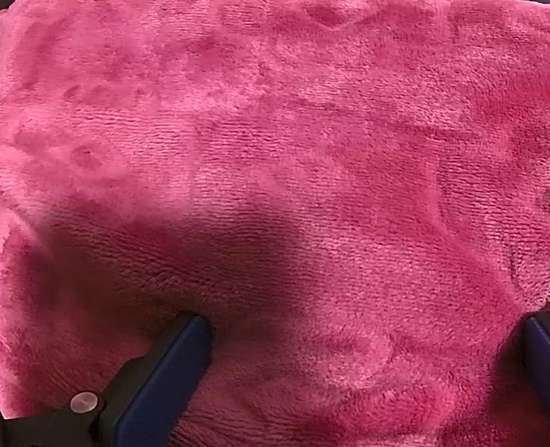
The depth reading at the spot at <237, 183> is 5 inches.
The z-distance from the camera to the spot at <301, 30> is 5 inches.
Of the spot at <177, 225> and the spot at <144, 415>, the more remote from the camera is the spot at <177, 225>.
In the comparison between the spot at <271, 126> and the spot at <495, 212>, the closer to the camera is the spot at <495, 212>.
